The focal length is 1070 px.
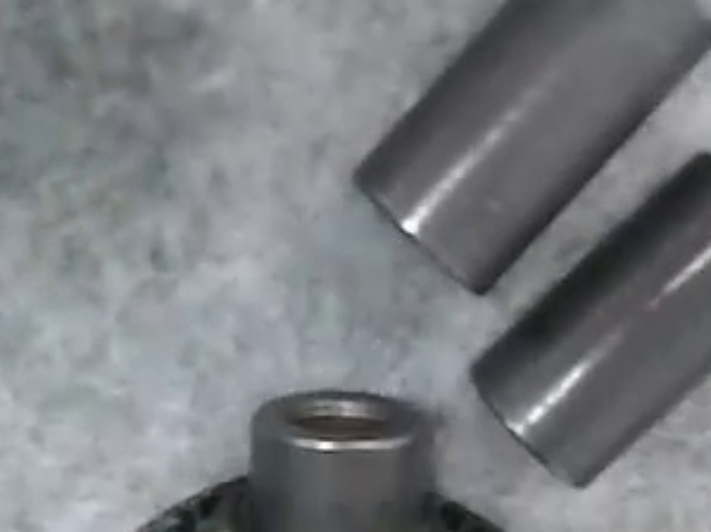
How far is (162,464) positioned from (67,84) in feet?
0.15

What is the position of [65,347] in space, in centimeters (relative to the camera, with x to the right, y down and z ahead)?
(-3.3, 0.9, 12.4)

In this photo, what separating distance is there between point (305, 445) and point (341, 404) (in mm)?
15

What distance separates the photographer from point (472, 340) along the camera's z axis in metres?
0.13

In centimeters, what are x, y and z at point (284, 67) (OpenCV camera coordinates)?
(-0.8, -2.2, 11.9)

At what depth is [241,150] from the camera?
0.12 metres

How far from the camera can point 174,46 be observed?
0.12 metres

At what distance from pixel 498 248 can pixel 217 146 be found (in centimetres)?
3.3

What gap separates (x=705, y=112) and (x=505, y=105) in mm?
28

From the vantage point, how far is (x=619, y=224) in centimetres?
12.9

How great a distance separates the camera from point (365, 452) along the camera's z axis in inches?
4.34

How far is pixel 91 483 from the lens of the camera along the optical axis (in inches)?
5.03

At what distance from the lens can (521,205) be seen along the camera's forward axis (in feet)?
0.39

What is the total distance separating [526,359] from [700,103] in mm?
37

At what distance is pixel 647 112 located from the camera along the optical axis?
0.12 meters

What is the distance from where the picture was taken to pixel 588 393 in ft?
0.40

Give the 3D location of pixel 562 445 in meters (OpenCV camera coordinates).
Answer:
(0.024, 0.021, 0.122)

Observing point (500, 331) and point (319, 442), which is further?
point (500, 331)

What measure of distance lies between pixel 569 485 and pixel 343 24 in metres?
0.06

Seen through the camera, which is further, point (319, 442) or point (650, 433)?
point (650, 433)
